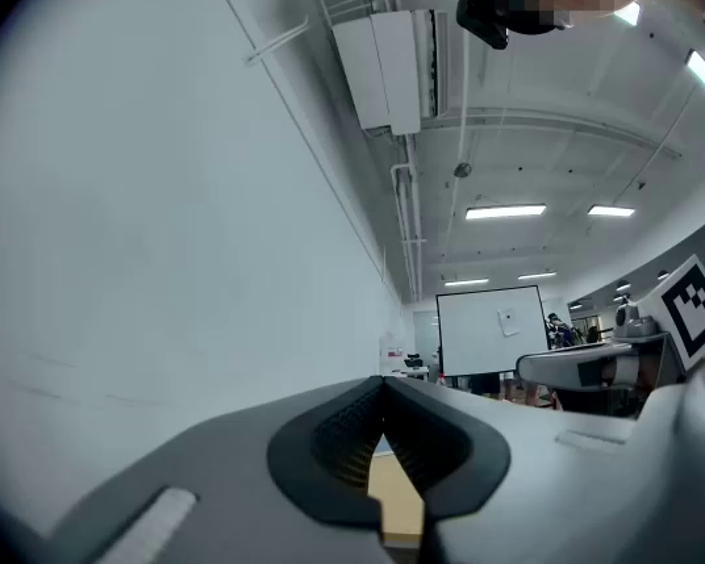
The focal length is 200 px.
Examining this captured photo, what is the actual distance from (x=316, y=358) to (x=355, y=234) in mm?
1158

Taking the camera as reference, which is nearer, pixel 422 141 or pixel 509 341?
pixel 509 341

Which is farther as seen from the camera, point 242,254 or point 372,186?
point 372,186

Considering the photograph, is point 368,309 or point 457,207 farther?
point 457,207

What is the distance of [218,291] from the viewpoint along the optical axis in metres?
0.491

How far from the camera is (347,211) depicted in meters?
1.509

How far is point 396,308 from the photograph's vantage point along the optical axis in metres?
4.037

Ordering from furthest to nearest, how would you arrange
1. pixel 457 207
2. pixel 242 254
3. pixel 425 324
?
1. pixel 425 324
2. pixel 457 207
3. pixel 242 254

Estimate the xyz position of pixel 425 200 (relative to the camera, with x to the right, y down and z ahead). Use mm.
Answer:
(1215, -1403, 3086)

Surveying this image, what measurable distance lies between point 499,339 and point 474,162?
8.024ft

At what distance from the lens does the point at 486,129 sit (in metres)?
1.785

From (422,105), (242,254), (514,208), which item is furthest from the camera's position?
(514,208)

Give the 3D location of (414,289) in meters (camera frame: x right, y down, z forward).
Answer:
(1.472, 0.186, 4.521)

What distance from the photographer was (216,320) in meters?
0.471

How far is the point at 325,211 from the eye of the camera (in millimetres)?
1170

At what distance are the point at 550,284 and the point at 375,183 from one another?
19.583ft

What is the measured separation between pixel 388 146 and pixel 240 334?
8.753ft

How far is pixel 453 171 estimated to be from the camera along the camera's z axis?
8.089ft

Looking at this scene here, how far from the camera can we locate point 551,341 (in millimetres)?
1440

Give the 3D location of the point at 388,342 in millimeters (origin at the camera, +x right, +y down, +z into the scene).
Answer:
(405, 696, 2179)

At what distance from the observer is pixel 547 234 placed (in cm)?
339.9

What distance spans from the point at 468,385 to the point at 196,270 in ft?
9.049

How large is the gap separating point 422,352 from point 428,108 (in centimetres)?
478.6
